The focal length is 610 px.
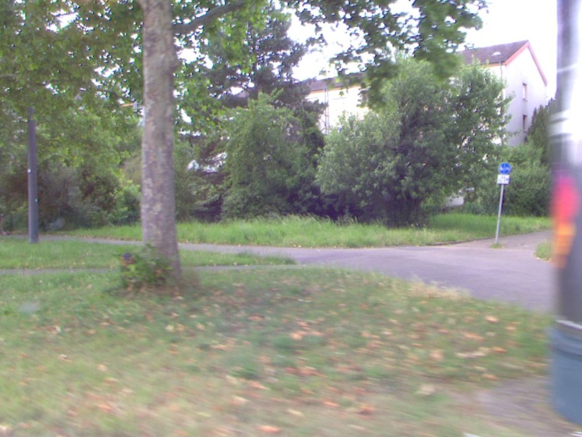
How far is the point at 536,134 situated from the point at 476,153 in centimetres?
1987

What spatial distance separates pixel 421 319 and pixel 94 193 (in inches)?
1319

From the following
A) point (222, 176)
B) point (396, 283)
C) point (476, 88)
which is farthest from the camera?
point (222, 176)

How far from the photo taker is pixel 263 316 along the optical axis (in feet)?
25.9

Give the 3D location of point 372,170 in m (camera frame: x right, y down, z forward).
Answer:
(3.76, -2.12, 27.46)

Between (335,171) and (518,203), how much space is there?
663 inches

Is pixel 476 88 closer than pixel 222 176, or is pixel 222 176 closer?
pixel 476 88

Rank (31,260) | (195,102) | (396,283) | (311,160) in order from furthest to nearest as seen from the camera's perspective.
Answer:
1. (311,160)
2. (195,102)
3. (31,260)
4. (396,283)

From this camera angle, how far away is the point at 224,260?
16166 millimetres

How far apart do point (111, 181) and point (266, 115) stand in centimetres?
1150

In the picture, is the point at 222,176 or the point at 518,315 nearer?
the point at 518,315

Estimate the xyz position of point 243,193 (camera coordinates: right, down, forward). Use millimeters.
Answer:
(-2437, -1245, 31962)

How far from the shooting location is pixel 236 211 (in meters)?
31.8

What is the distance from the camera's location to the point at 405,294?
1021 cm

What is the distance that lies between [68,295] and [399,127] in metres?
19.9

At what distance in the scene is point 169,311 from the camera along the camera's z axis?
26.3 feet

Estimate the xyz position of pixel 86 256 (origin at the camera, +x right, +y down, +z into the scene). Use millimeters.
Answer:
(-5822, 1042, 17787)

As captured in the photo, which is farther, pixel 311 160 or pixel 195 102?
pixel 311 160

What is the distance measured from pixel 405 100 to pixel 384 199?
16.0 ft

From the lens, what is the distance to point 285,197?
3215 cm

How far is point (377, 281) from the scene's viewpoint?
36.6 feet

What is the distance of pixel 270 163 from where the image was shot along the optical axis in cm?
3475

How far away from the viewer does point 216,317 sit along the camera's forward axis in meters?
7.42
